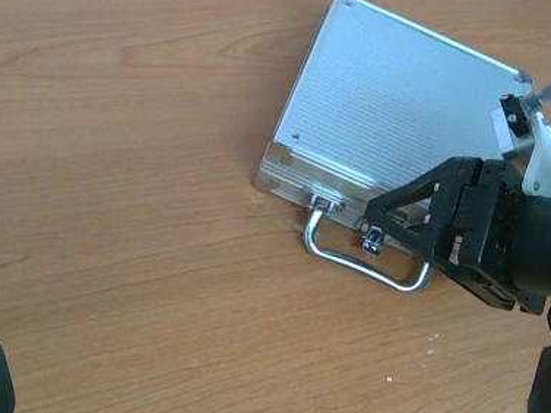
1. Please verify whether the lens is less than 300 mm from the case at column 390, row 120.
No
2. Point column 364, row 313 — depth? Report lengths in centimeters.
That's 43.3 cm.
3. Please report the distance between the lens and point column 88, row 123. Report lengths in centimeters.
I'd estimate 44.8 cm.
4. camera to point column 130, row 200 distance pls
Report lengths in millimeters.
Approximately 425 mm.
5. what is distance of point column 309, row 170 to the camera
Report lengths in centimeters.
Looks like 42.3 cm.
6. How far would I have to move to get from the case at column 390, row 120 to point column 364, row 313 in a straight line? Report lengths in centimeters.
Roughly 15.2 cm.
